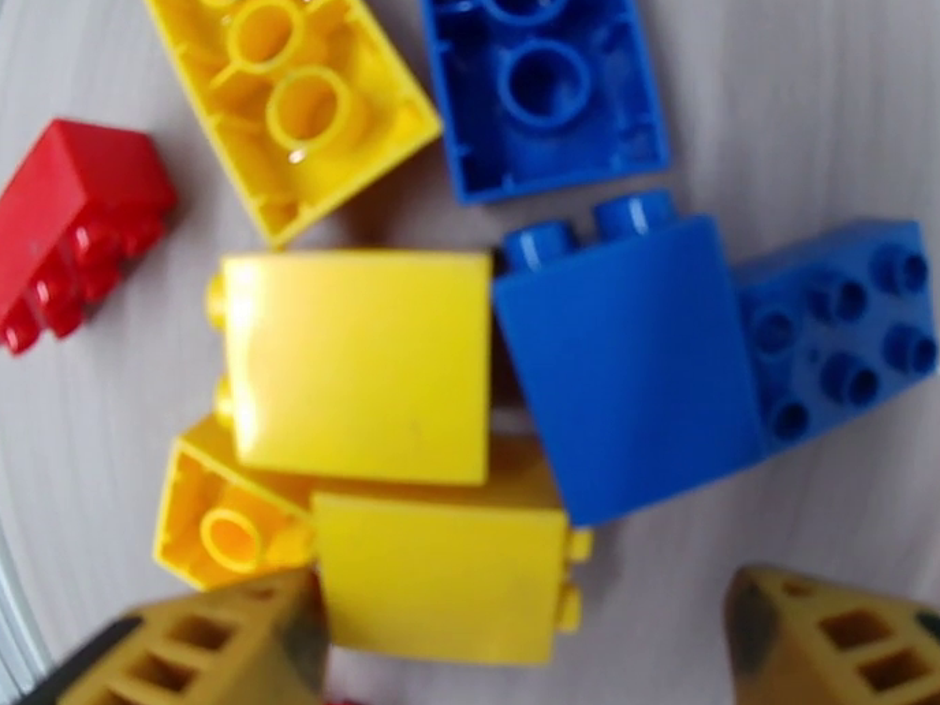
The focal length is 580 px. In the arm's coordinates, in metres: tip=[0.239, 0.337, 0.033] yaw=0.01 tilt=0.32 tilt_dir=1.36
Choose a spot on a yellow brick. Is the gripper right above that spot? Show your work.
Yellow brick: pixel (446, 578)
Spot straight below the gripper: (549, 606)
Error right in the picture ≈ -0.017 m
Error up in the picture ≈ 0.010 m
Picture right, in the arm's axes = (cos(yaw), sin(yaw)) = (cos(0.01), sin(0.01)) = (1.000, 0.010)
Picture up, in the arm's axes = (-sin(yaw), cos(yaw)) = (-0.010, 1.000)
Move = error right × picture right + error up × picture up = -0.017 × (1.000, 0.010) + 0.010 × (-0.010, 1.000) = (-0.017, 0.010) m
Target = tip + move = (0.239, 0.337) + (-0.017, 0.010) = (0.222, 0.347) m
Length of the move = √((-0.017)² + 0.010²) = 0.01972 m
Lined up (within 0.02 m)? 0.01972 < 0.02, so yes
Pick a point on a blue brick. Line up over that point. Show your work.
Blue brick: pixel (622, 364)
Spot straight below the gripper: (549, 606)
Error right in the picture ≈ 0.009 m
Error up in the picture ≈ 0.044 m
Picture right, in the arm's axes = (cos(yaw), sin(yaw)) = (cos(0.01), sin(0.01)) = (1.000, 0.010)
Picture up, in the arm's axes = (-sin(yaw), cos(yaw)) = (-0.010, 1.000)
Move = error right × picture right + error up × picture up = 0.009 × (1.000, 0.010) + 0.044 × (-0.010, 1.000) = (0.009, 0.044) m
Target = tip + move = (0.239, 0.337) + (0.009, 0.044) = (0.248, 0.381) m
Length of the move = √(0.009² + 0.044²) = 0.045 m
Lined up before moving (within 0.02 m)? 0.045 ≥ 0.02, so no
